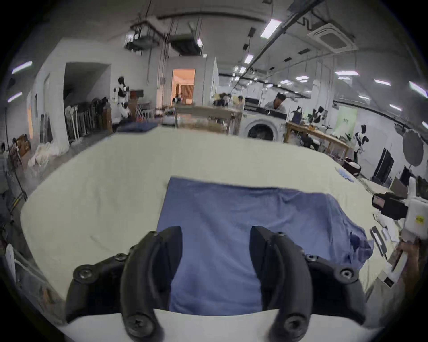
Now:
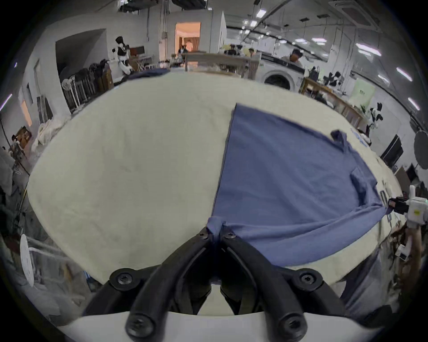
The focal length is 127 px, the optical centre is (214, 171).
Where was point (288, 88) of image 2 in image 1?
[271, 137]
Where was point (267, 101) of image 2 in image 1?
[240, 164]
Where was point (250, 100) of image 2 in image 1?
[220, 167]
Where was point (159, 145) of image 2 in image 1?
[123, 222]
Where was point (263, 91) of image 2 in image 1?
[240, 149]
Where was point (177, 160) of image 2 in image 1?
[134, 240]
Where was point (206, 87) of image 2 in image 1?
[182, 152]
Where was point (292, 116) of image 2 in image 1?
[263, 178]
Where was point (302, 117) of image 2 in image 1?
[276, 176]
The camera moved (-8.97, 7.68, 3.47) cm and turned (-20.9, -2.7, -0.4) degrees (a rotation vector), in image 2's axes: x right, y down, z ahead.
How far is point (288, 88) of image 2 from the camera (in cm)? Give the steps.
In image 1: (271, 137)
Lens distortion: too large to triangulate
Depth: about 117.0 cm
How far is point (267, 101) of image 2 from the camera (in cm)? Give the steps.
In image 1: (240, 164)
Lens distortion: too large to triangulate
Depth: about 46.7 cm
